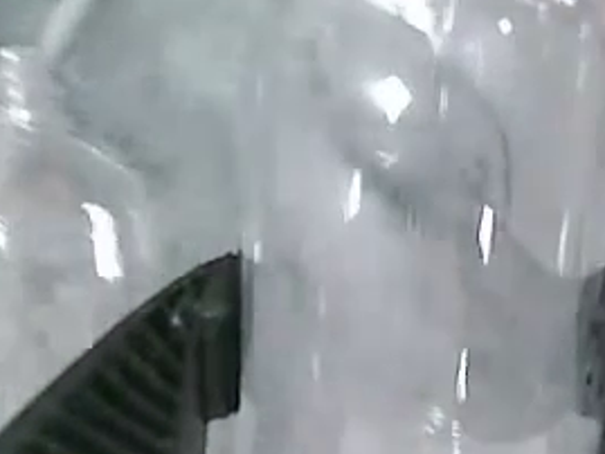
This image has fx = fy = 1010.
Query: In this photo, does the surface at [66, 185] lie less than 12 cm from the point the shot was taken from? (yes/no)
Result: no
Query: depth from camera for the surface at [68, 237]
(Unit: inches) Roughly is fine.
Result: about 8 in
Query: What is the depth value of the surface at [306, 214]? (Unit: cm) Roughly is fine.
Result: about 16 cm
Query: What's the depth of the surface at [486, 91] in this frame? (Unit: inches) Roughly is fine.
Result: about 6 in
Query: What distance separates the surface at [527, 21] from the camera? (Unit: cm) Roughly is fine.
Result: about 15 cm
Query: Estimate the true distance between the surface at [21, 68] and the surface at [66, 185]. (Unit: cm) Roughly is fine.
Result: about 2 cm
